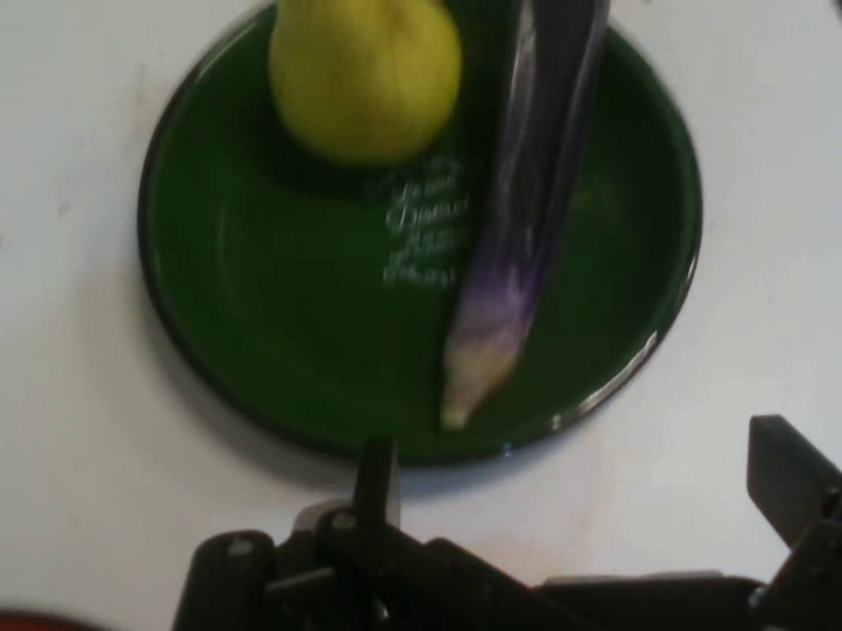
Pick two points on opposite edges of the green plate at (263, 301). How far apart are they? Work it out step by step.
Real size: about 21.9 cm
Edge pixels: (140, 242), (701, 225)
Size in pixels = sqrt((701 - 140)^2 + (242 - 225)^2) = 561 px
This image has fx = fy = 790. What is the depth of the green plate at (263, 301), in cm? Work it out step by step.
Depth = focal length * real size / size in pixels = 790 * 21.9 / 561 = 30.8 cm
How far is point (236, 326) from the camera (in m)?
0.319
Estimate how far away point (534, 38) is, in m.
0.318
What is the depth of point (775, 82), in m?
0.376
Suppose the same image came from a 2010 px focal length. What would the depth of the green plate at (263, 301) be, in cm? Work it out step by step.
Depth = focal length * real size / size in pixels = 2010 * 21.9 / 561 = 78.5 cm
